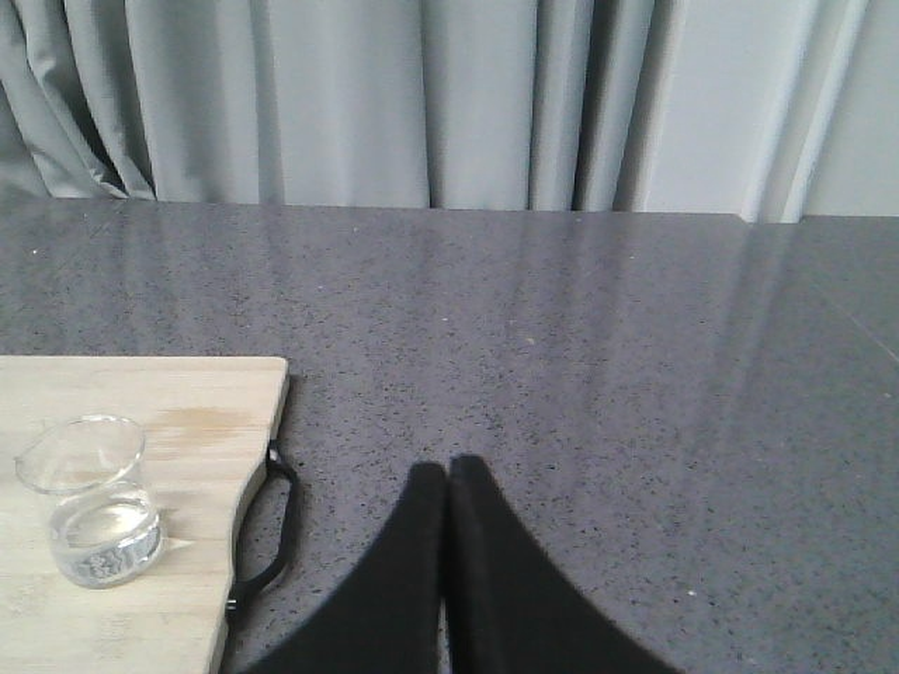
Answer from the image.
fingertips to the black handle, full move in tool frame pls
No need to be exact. left 4 inches; down 6 inches; forward 6 inches
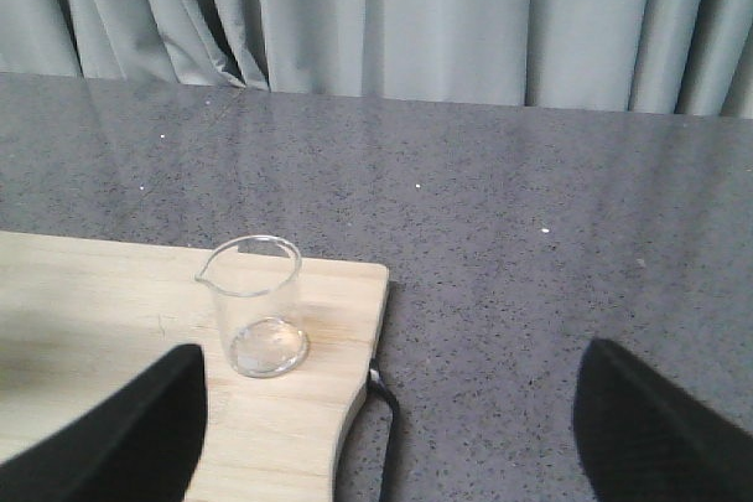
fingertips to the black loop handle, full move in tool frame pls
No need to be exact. left 0 inches; down 5 inches; forward 7 inches
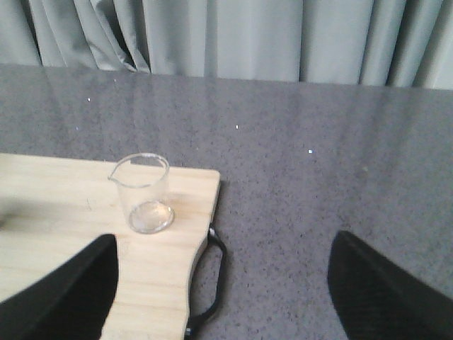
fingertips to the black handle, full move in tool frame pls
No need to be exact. left 1 inch; down 5 inches; forward 4 inches
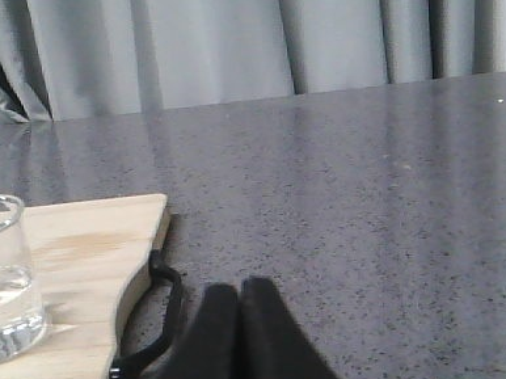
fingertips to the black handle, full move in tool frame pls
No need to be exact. left 2 inches; down 4 inches; forward 5 inches
